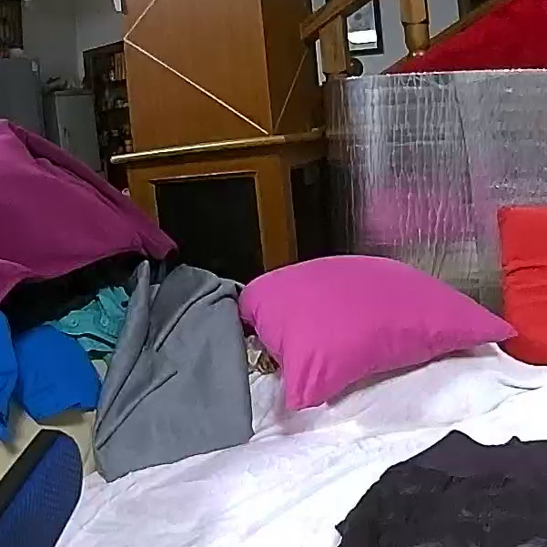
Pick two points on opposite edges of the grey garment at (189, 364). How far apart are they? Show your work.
True size ≈ 24.5 cm
Opposite edges: (106, 373), (246, 358)
Size in pixels = √((246 − 106)² + (373 − 358)²) = 141 px
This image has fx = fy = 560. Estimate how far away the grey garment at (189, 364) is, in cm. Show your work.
Depth = focal length × true size ÷ size in pixels = 560 × 24.5 ÷ 141 = 97.3 cm
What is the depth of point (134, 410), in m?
0.866
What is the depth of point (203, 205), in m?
1.296
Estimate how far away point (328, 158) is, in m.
1.386
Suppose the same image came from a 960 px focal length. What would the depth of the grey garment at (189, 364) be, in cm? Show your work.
Depth = focal length × true size ÷ size in pixels = 960 × 24.5 ÷ 141 = 166.8 cm
